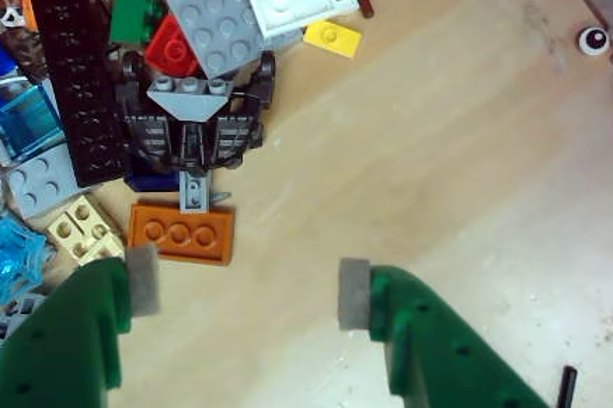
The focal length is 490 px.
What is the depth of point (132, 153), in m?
0.196
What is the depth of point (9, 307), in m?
0.204
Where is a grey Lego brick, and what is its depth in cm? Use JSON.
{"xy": [209, 6], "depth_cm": 18.8}
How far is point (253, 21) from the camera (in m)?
0.190
